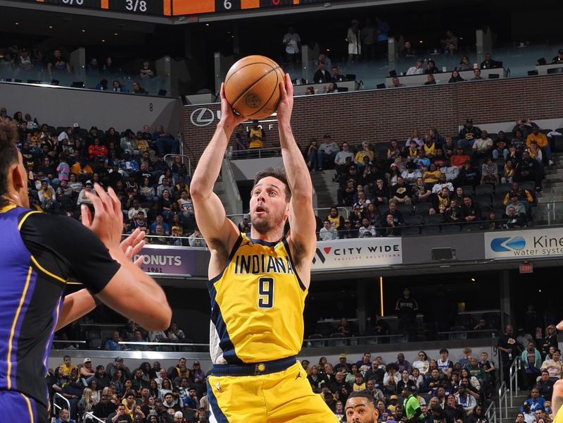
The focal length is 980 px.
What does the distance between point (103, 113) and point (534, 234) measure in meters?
15.7

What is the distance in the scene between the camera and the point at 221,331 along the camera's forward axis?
6.47m

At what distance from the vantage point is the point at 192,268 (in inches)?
1084

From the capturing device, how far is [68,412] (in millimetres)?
19391

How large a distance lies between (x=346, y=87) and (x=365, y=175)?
6727mm

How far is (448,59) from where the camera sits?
109 ft

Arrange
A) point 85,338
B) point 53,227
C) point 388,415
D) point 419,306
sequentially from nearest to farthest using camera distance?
point 53,227, point 388,415, point 85,338, point 419,306

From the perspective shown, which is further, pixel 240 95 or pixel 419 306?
pixel 419 306

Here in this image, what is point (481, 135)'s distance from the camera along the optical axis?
29.4 meters

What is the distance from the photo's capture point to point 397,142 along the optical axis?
31609mm

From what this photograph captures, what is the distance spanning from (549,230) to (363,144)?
7061 mm

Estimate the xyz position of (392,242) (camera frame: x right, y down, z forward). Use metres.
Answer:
(2.96, 0.82, 26.25)

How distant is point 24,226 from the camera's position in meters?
3.56

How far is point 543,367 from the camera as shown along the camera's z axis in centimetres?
2195

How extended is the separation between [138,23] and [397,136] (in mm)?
10330

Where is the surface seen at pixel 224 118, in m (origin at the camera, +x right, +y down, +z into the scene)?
(-0.39, -0.63, 6.64)

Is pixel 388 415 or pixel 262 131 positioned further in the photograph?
pixel 262 131

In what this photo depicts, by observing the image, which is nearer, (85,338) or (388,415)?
(388,415)

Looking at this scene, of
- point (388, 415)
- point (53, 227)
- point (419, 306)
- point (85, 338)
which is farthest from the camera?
point (419, 306)

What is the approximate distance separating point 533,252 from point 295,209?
786 inches

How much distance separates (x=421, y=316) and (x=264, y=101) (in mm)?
21313

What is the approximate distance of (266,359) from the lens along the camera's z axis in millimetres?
6359

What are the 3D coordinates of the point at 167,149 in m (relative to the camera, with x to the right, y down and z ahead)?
(-3.72, -2.04, 32.22)
